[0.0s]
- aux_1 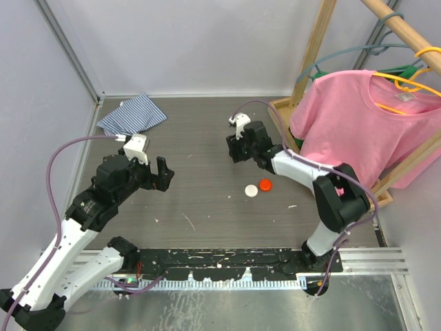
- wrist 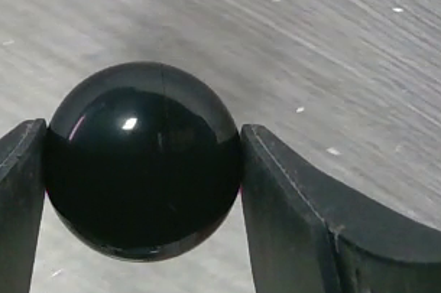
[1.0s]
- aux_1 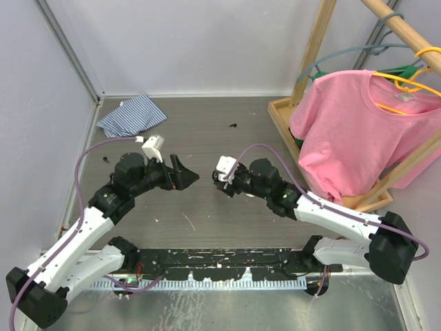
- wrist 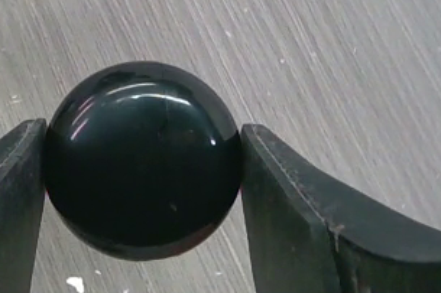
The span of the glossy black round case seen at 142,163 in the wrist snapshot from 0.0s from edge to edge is 5 centimetres.
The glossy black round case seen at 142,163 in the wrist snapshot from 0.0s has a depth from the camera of 13 centimetres.
